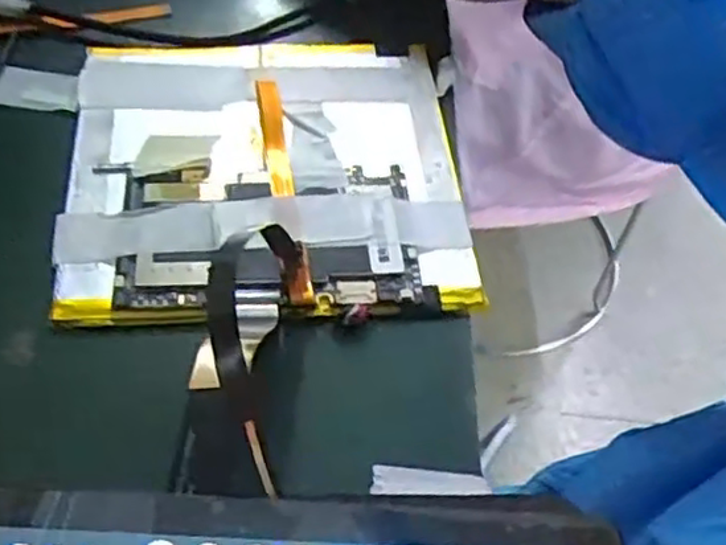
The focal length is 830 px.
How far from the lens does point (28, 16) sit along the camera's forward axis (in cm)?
31.5

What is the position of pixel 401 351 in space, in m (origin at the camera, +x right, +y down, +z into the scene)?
(0.012, 0.024, 0.251)

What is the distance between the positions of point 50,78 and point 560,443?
88.4 centimetres

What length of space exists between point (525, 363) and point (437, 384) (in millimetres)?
918

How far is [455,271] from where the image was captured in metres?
0.259

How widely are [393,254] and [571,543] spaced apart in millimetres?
103

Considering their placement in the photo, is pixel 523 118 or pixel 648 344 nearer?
pixel 523 118

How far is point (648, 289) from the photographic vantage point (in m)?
1.215

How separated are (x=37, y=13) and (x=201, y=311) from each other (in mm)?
154

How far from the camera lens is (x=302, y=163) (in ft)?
0.913

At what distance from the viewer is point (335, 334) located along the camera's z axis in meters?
0.246

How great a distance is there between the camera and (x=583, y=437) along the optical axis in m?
1.058

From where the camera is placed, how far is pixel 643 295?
1.211 meters

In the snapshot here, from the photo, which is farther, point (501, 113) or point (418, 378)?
point (501, 113)

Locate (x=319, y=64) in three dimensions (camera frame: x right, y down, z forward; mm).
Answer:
(-16, -79, 312)

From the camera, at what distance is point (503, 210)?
844 mm

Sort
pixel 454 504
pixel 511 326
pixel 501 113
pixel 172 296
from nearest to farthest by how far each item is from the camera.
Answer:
pixel 454 504 → pixel 172 296 → pixel 501 113 → pixel 511 326

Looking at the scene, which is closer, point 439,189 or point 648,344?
point 439,189

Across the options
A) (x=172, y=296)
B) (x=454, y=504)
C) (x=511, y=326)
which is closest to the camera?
(x=454, y=504)

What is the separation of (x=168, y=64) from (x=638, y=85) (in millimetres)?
187

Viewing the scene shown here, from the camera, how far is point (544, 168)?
764mm

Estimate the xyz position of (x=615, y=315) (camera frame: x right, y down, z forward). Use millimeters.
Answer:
(362, 62, 1199)

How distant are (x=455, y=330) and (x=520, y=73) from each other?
0.439 m
